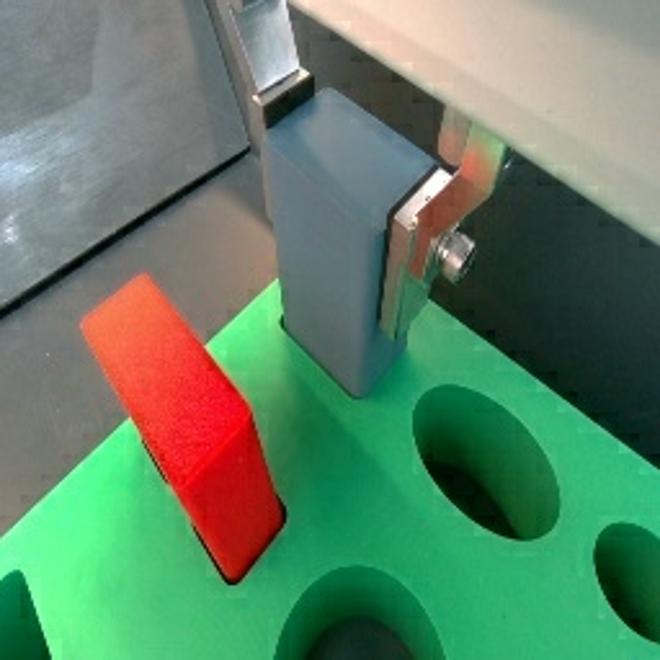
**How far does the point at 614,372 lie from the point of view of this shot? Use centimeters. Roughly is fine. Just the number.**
18

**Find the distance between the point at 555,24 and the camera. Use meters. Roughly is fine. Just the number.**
0.06

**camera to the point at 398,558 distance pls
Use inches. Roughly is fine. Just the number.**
5

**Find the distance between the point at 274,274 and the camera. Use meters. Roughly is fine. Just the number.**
0.28

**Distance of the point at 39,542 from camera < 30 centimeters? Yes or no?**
Yes.

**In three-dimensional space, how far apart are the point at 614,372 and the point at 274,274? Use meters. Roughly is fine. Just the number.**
0.20

